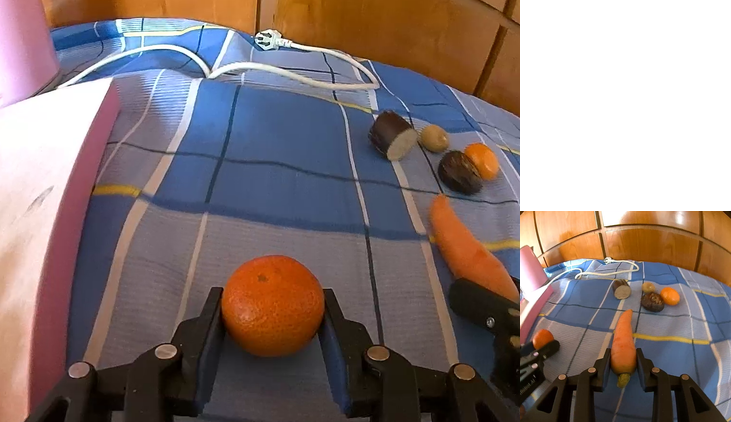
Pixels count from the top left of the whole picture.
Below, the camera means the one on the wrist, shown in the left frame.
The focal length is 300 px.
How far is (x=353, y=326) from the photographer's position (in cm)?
8.9

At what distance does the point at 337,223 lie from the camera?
0.546 feet

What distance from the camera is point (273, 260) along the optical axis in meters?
0.105

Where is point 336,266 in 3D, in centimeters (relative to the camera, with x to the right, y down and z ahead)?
(3.9, 2.9, 14.6)

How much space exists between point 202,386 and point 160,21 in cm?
43.1

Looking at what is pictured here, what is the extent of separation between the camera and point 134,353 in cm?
10.4

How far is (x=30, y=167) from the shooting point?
6.77 inches

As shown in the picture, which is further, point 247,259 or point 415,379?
point 247,259

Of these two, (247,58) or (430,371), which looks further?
(247,58)

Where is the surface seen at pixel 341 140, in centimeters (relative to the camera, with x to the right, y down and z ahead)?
(6.4, -5.6, 22.1)

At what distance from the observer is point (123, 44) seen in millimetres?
342

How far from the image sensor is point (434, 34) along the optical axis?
0.326 meters

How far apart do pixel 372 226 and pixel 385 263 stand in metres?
0.026

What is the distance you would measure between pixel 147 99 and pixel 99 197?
0.377 ft

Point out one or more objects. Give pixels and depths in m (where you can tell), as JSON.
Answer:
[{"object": "blue plaid bedspread", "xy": [272, 152], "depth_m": 0.200}, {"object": "pink box", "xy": [0, 211]}, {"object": "tangerine", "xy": [272, 304], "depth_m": 0.091}]

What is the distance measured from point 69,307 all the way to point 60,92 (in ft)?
0.621

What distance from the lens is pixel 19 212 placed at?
0.144 m

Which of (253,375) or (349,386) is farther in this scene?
(253,375)
